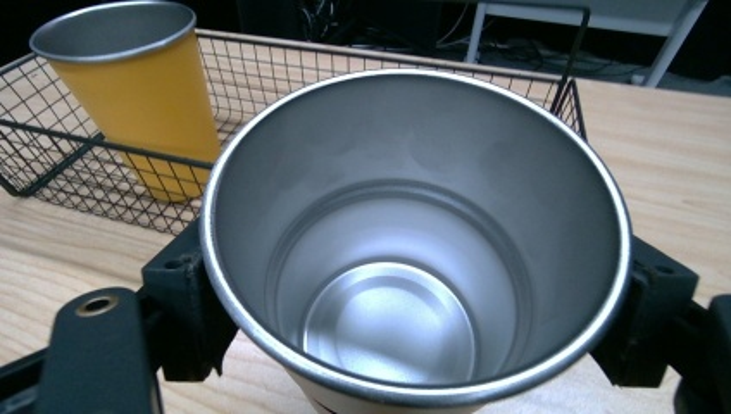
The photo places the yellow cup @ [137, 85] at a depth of 19.8 cm.
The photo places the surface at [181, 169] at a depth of 25.0 cm.
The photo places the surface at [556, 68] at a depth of 174.3 cm.
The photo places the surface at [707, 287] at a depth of 22.2 cm.
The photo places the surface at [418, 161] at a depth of 10.3 cm.
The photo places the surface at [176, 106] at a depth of 21.9 cm.
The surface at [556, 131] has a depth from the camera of 8.1 cm.
